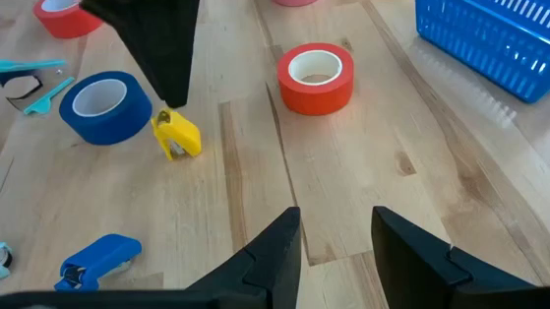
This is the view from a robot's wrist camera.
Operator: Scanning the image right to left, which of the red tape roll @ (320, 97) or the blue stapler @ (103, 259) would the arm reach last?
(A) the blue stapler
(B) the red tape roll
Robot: A
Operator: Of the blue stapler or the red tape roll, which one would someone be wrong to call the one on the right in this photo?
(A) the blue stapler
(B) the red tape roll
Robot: A
